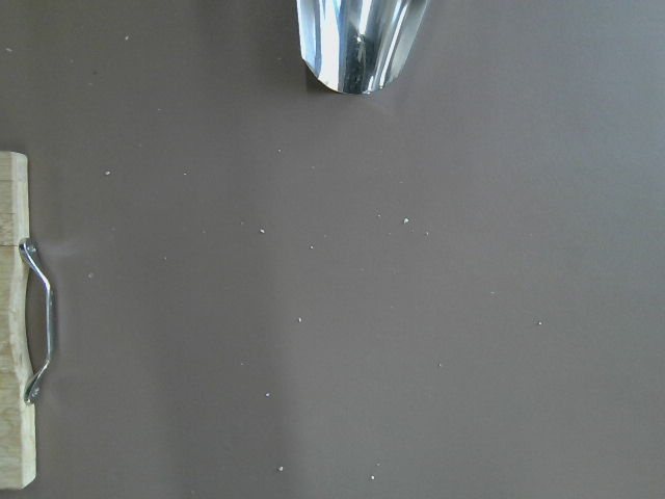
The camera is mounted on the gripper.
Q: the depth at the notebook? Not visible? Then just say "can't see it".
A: can't see it
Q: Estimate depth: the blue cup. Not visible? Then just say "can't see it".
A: can't see it
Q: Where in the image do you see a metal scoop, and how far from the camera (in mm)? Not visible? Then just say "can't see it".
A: <360, 43>, 316 mm
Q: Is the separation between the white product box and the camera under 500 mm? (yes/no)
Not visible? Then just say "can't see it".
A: can't see it
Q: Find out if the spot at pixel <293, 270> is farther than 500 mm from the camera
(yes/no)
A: No
